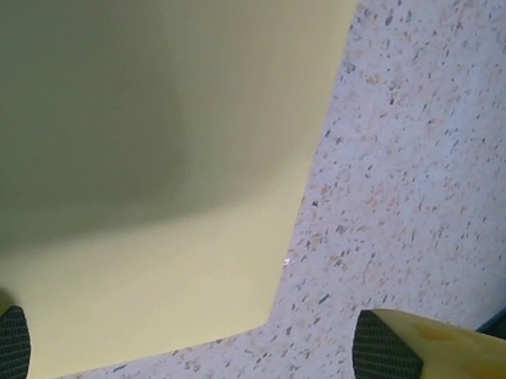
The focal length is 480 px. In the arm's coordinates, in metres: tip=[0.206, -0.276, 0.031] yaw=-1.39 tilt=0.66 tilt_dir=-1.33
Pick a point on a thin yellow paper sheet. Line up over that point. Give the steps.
Thin yellow paper sheet: at (141, 19)
Where the gripper would land: (131, 274)
Offset right in the image ≈ 0.006 m
Offset up in the image ≈ 0.056 m
Image right, in the arm's axes = (cos(yaw), sin(yaw)) = (cos(-1.39), sin(-1.39)) = (0.180, -0.984)
Image up, in the arm's axes = (-sin(yaw), cos(yaw)) = (0.984, 0.180)
Move = offset right * image right + offset up * image up = 0.006 * (0.180, -0.984) + 0.056 * (0.984, 0.180) = (0.056, 0.004) m
New position = tip + move = (0.206, -0.276) + (0.056, 0.004) = (0.262, -0.272) m
Length of the move = sqrt(0.056^2 + 0.004^2) = 0.056 m
Lined up to begin with (within 0.02 m)? 0.056 >= 0.02, so no
